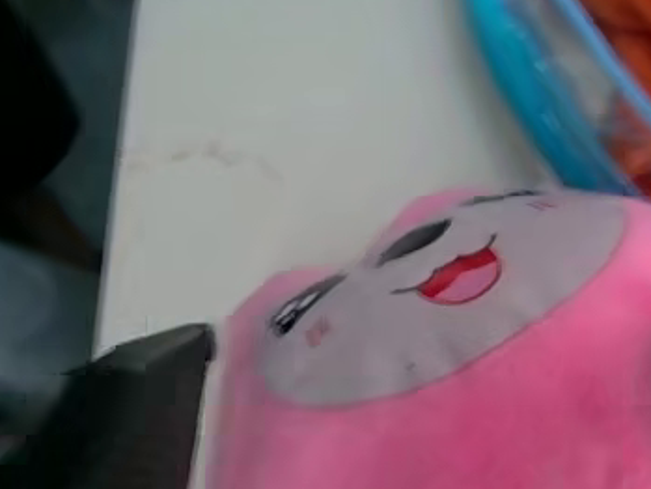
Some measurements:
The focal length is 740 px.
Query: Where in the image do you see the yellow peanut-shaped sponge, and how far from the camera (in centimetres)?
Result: Yellow peanut-shaped sponge not found
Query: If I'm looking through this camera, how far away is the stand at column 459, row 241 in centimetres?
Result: No stand visible
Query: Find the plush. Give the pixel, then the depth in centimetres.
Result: column 469, row 456, 9.3 centimeters
